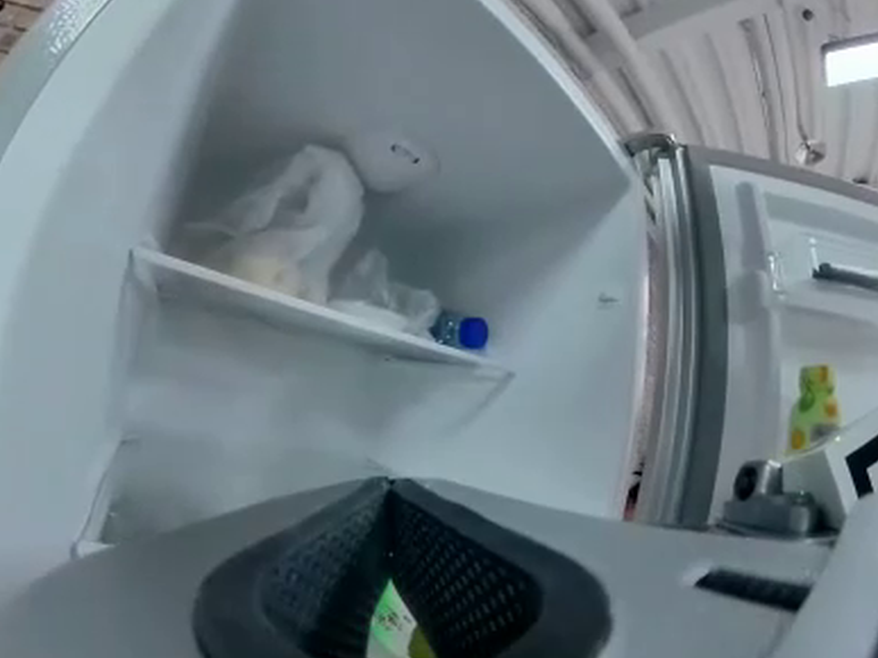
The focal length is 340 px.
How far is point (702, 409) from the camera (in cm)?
23.0
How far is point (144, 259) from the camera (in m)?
0.20
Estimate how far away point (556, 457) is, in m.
0.34
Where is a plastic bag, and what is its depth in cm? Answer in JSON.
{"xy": [370, 291], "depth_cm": 37.3}
